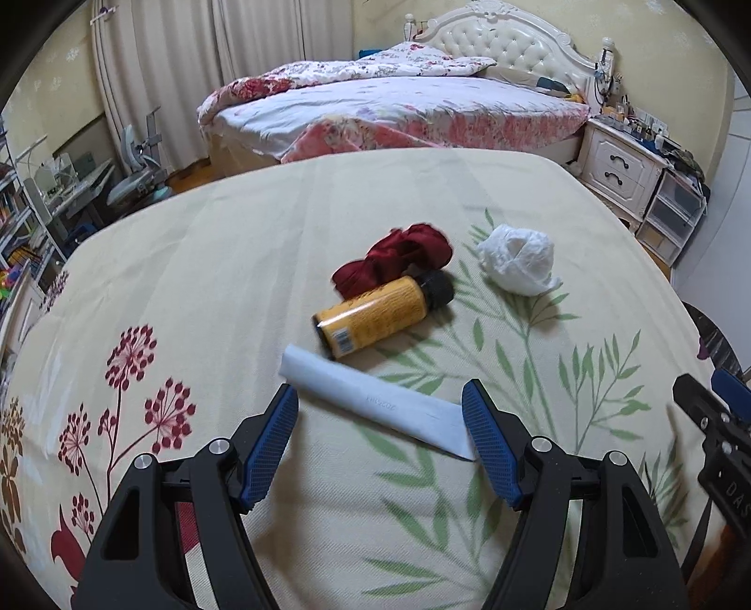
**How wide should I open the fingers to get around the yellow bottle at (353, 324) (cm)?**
2.2cm

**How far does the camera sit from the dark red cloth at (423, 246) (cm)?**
14.1cm

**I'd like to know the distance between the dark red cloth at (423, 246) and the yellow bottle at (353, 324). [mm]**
54mm

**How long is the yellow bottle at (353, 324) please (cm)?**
6.7cm

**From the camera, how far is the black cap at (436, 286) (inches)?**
5.4in

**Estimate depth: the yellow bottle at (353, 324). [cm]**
12.3cm

